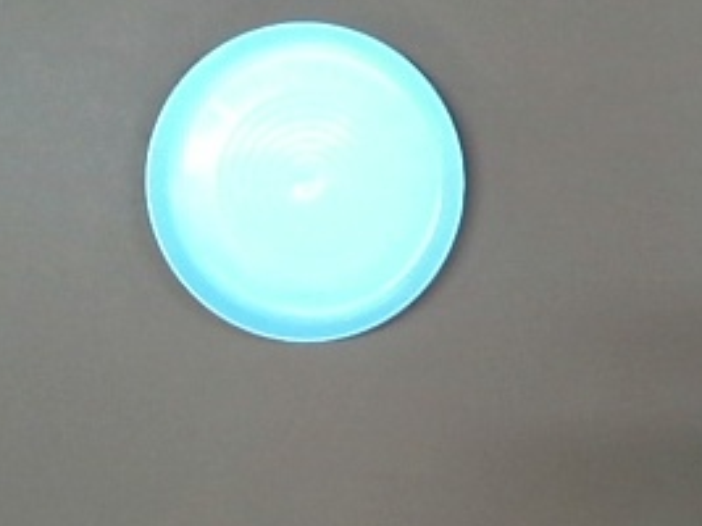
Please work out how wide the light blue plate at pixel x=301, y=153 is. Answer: 0.185 m
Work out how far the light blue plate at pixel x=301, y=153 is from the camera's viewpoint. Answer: 0.601 m
